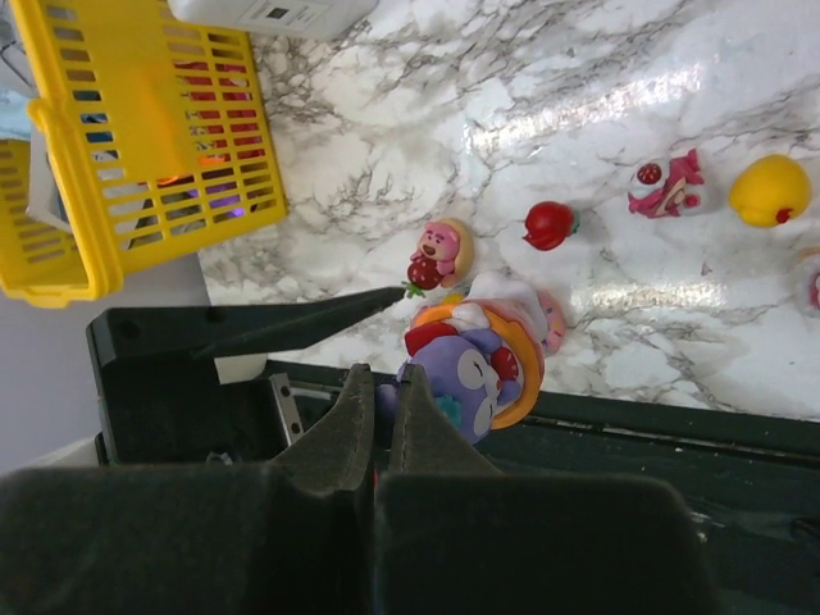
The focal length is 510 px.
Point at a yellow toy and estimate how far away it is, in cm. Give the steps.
Location: (770, 192)
Edges: (755, 163), (784, 221)
Size in the image = √((784 − 755)² + (221 − 163)²) = 65 px
Real size ≈ 3.7 cm
Distance from the camera = focal length × real size ÷ size in the image = 510 × 3.7 ÷ 65 = 29.0 cm
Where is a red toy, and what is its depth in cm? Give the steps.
Location: (551, 223)
Edges: (530, 243), (566, 206)
Size in the image = √((566 − 530)² + (243 − 206)²) = 52 px
Real size ≈ 3.6 cm
Distance from the camera = focal length × real size ÷ size in the image = 510 × 3.6 ÷ 52 = 35.3 cm
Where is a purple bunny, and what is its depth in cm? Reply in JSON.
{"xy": [468, 390], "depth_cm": 15.6}
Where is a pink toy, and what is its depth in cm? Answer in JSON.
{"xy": [668, 188], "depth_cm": 30.6}
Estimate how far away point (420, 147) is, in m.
0.47
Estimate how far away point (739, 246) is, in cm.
33.5
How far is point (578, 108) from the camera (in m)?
0.37
